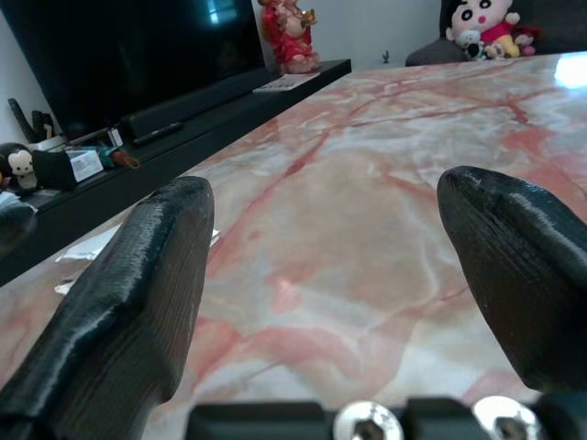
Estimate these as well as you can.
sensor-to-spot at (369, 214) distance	30.3 cm.
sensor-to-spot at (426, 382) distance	17.0 cm.
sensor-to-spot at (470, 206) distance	8.2 cm.
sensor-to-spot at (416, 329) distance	19.7 cm.
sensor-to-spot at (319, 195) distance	34.9 cm.
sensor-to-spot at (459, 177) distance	9.0 cm.
